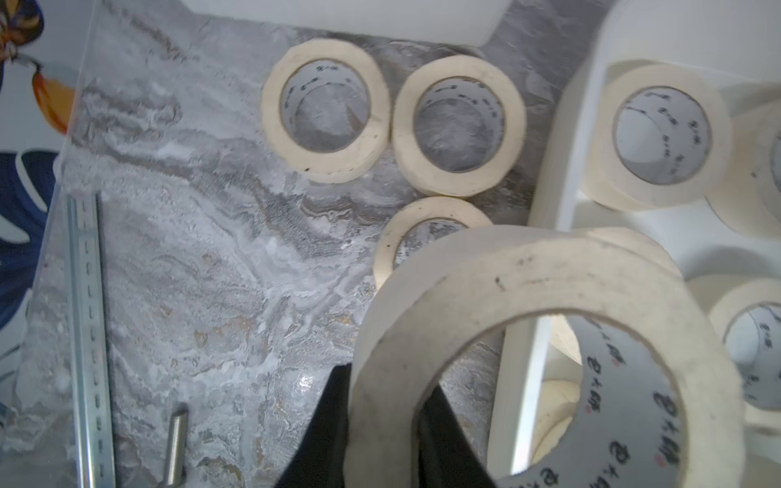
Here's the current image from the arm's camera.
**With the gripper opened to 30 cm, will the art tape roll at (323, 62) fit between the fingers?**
yep

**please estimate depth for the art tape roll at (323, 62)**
24.9 cm

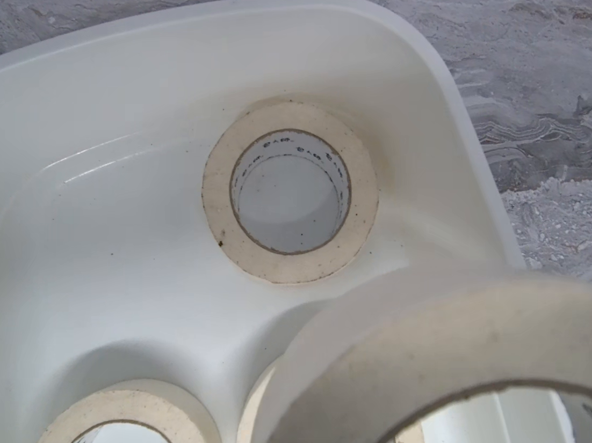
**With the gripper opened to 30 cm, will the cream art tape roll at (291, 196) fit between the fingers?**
yep

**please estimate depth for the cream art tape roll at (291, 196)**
27.6 cm

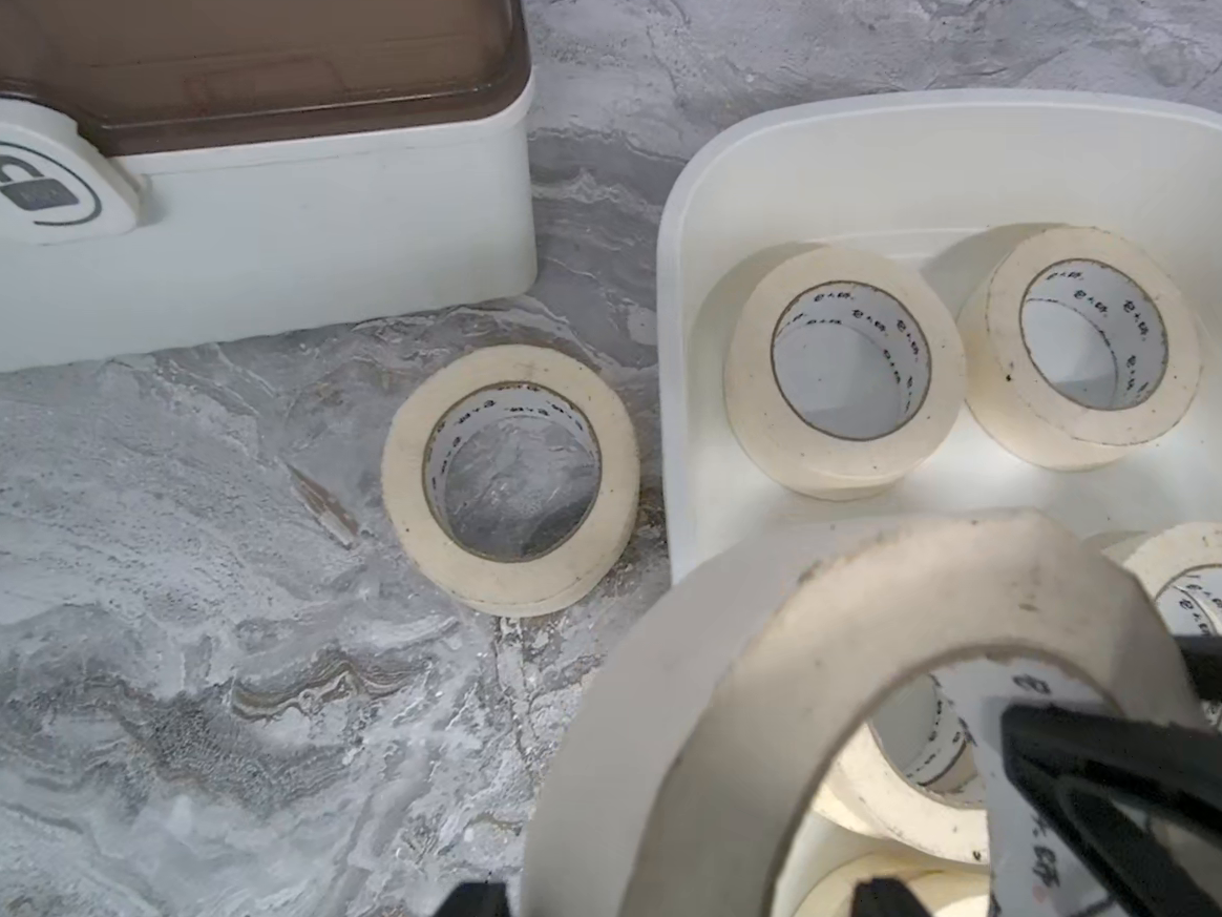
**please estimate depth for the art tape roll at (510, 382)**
33.0 cm

